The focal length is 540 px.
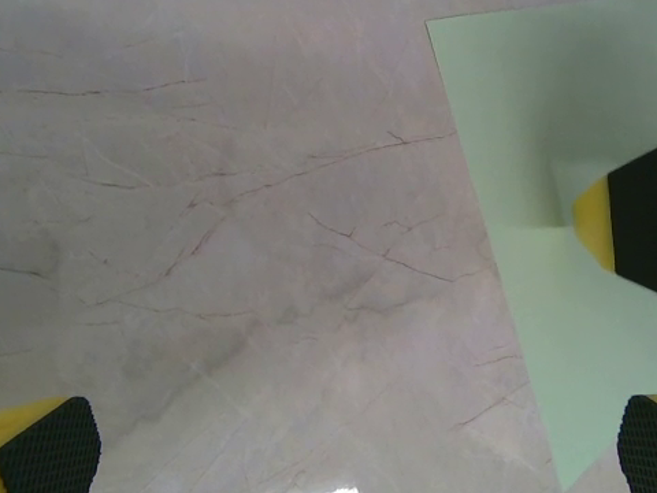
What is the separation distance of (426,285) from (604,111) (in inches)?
5.49

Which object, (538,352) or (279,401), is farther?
(538,352)

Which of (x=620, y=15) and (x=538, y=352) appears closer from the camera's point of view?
(x=538, y=352)

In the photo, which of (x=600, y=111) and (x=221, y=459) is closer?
(x=221, y=459)

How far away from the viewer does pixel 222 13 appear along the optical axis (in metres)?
0.15

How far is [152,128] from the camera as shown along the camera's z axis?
13.8cm

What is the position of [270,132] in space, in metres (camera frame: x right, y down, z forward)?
(-0.017, -0.033, 0.155)

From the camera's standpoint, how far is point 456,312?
18.9cm

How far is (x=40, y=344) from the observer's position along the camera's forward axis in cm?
12.3

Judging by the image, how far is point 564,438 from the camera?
0.22m

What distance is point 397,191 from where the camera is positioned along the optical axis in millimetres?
178

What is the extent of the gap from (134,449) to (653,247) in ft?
0.55

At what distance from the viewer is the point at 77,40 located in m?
0.13

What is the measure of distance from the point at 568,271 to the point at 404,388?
0.10m

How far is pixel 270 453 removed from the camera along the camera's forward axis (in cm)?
15.0

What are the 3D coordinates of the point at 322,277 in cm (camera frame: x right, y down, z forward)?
(-0.2, 0.9, 16.1)

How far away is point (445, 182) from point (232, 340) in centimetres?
9.3

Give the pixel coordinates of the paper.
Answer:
(552, 123)
